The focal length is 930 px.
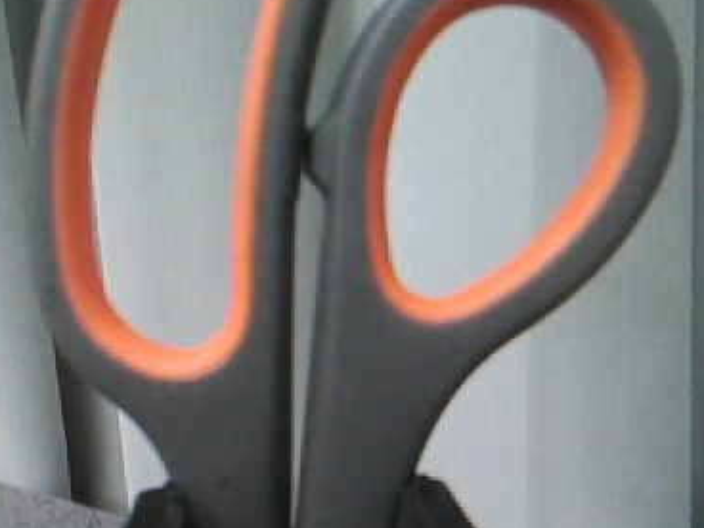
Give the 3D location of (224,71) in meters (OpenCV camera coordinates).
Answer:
(-0.049, -0.073, 0.358)

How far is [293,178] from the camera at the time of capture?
11.5 cm

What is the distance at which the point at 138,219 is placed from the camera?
37.4 cm

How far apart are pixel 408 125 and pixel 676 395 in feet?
0.429

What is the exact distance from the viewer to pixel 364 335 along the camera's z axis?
11.2cm

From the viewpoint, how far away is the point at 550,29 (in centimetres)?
28.4

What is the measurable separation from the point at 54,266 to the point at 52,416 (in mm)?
358

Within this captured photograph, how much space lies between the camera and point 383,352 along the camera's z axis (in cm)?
11.2

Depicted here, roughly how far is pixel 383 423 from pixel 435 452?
0.258m

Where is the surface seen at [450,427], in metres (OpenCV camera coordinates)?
(0.037, 0.062, 0.354)

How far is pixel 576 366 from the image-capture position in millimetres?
324

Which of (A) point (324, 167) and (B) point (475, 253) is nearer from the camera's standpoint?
(A) point (324, 167)

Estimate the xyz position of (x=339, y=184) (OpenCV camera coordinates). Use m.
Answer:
(-0.001, -0.009, 0.105)

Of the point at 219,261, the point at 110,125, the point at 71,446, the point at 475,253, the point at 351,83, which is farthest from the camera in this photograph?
the point at 71,446

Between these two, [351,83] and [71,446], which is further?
[71,446]

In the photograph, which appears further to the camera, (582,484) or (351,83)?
(582,484)

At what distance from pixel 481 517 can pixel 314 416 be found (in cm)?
26.2

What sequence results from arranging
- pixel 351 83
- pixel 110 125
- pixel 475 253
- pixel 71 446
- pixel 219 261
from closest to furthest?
pixel 351 83
pixel 475 253
pixel 110 125
pixel 219 261
pixel 71 446

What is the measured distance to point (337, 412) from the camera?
0.112 meters

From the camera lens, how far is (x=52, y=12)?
0.354ft

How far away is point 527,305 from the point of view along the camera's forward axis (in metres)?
0.111

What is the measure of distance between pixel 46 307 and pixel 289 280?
3.0 centimetres
